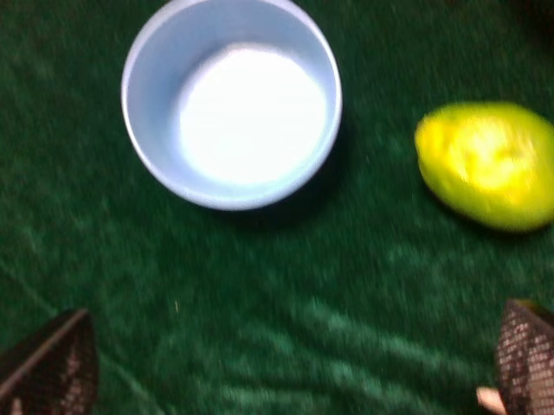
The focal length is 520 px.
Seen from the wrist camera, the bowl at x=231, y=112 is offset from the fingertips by 3.1 centimeters left.
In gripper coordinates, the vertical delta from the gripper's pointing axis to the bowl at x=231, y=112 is 0.8 centimeters up.
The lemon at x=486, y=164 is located 18.3 centimeters from the end effector's fingertips.
